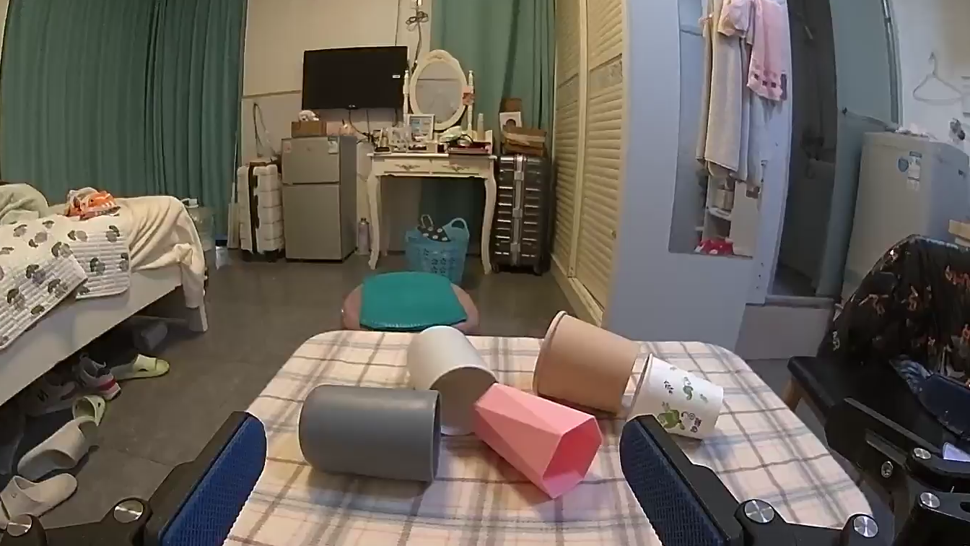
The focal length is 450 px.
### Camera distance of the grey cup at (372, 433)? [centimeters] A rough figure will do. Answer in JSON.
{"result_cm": 31}

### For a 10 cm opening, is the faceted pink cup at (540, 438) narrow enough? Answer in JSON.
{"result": true}

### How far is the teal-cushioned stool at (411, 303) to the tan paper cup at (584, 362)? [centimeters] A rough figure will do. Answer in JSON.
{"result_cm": 48}

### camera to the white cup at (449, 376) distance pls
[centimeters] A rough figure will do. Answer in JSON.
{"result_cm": 37}

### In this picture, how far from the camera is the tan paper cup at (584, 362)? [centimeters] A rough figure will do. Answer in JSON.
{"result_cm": 40}

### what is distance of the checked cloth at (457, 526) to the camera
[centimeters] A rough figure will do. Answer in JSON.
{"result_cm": 28}

